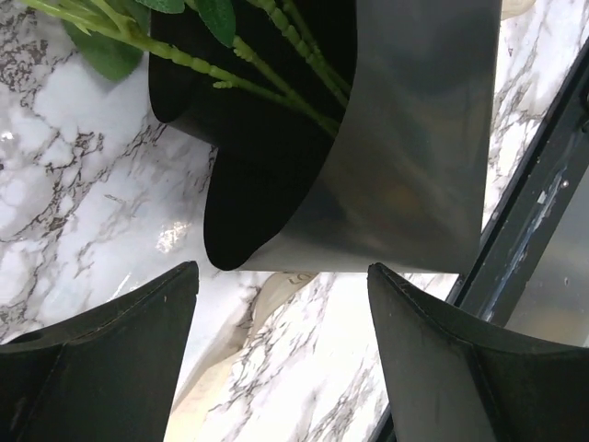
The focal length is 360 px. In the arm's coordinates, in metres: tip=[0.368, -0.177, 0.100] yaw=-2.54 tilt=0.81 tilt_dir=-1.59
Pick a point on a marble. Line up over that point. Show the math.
Marble: pixel (103, 184)
Where the gripper would land: (229, 237)
Error right in the image ≈ -0.057 m
Error up in the image ≈ 0.030 m
Image right, in the arm's axes = (cos(yaw), sin(yaw)) = (cos(-2.54), sin(-2.54)) = (-0.824, -0.566)
Image up, in the arm's axes = (-sin(yaw), cos(yaw)) = (0.566, -0.824)
Move = error right * image right + error up * image up = -0.057 * (-0.824, -0.566) + 0.030 * (0.566, -0.824) = (0.064, 0.008) m
Goal = tip + move = (0.368, -0.177) + (0.064, 0.008) = (0.432, -0.169) m
Length of the move = sqrt(0.064^2 + 0.008^2) = 0.064 m
Lined up to begin with (within 0.02 m)? 0.064 >= 0.02, so no
